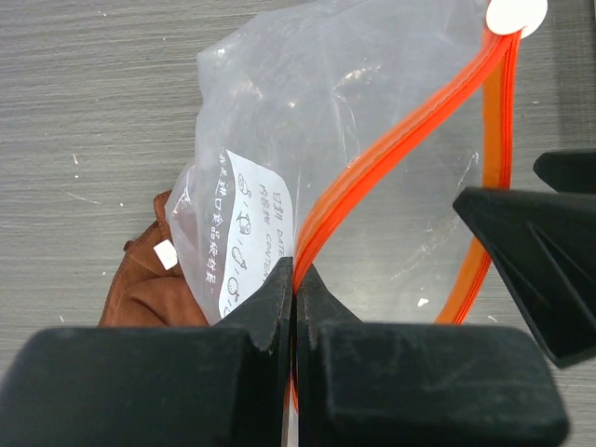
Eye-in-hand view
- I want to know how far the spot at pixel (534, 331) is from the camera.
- About 14.4 cm.
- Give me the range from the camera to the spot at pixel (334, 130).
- About 35.1 cm.
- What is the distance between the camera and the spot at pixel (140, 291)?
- About 33.3 cm.
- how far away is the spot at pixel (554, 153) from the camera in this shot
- About 19.4 cm.
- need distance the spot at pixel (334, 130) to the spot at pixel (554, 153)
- About 19.4 cm.
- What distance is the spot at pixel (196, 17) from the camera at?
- About 34.7 cm.
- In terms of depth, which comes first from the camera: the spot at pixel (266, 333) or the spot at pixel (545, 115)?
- The spot at pixel (266, 333).
